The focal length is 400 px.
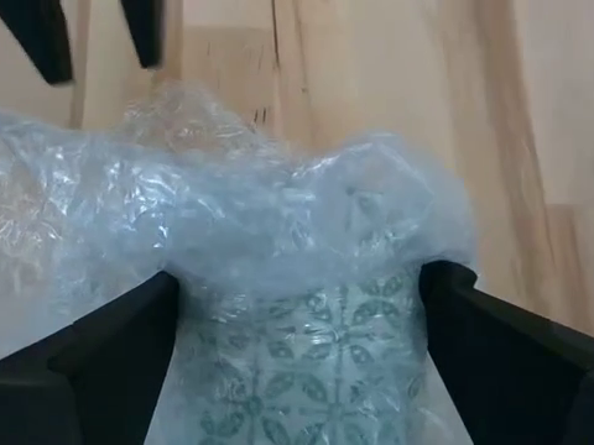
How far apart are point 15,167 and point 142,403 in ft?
0.311

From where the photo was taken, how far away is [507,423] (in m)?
0.075

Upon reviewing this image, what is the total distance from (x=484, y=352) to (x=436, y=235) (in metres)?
0.040

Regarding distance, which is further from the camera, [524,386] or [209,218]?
[209,218]

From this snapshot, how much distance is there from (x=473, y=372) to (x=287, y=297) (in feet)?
0.153

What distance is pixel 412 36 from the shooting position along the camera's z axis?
0.169 metres

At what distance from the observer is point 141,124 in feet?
0.447

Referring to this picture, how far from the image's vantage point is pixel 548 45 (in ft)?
0.600

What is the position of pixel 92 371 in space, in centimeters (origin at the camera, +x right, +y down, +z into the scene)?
(-3.1, 2.3, 5.8)

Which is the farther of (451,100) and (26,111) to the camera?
(451,100)

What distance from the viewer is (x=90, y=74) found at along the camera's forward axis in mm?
140

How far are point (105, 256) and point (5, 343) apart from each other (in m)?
0.048

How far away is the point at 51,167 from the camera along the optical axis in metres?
0.120

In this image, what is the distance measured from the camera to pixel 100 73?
0.140 metres

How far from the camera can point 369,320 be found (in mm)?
109

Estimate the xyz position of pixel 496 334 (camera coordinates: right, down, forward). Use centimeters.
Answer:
(3.7, 2.1, 7.8)

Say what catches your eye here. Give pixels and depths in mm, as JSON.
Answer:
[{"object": "smooth glazed mug", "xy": [296, 359], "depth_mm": 107}]

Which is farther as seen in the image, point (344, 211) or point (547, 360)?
point (344, 211)
